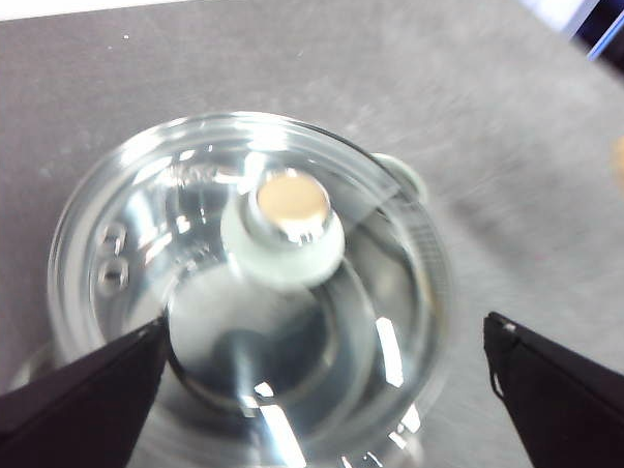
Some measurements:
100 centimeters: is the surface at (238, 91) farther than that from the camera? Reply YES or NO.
NO

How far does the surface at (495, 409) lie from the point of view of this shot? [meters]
0.41 meters

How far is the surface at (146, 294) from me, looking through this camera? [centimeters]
34 centimeters

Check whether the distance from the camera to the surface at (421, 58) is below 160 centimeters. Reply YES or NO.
YES

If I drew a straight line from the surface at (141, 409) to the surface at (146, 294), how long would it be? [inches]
9 inches

